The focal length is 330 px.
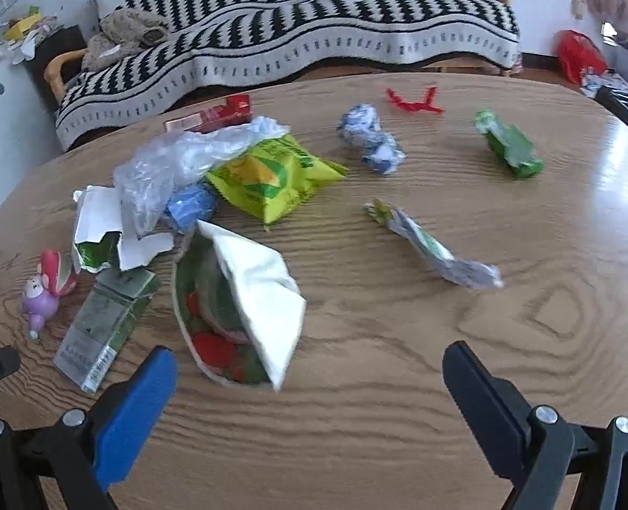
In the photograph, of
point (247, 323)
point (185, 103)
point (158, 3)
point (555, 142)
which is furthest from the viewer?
point (158, 3)

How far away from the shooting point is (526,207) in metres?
0.22

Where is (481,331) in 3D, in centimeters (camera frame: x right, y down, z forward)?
(9.7, 4.4, 16.9)

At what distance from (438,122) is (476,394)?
30.9 centimetres

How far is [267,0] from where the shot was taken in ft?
3.44

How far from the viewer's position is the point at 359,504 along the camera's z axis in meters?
0.12

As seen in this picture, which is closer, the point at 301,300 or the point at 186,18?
the point at 301,300

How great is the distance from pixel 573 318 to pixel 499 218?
95mm

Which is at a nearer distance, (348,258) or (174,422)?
(174,422)

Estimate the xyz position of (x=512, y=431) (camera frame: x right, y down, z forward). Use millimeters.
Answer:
(49, 43, 61)

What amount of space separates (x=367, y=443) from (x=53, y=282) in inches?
10.34

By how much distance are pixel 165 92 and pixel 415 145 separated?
88.8 cm

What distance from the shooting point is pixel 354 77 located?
0.42m

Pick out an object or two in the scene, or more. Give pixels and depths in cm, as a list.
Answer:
- flattened green-and-white carton (96, 216): 21.9 cm
- crumpled blue-white wrapper (370, 139): 26.2 cm
- yellow-green chip bag (274, 176): 21.9 cm
- twisted wrapper (433, 250): 19.2 cm
- red scrap (415, 107): 32.8 cm
- red pack (213, 115): 29.0 cm

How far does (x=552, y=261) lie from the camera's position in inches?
7.33

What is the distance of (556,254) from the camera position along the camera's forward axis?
0.19 metres

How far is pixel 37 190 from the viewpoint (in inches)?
16.88

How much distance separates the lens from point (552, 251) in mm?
191
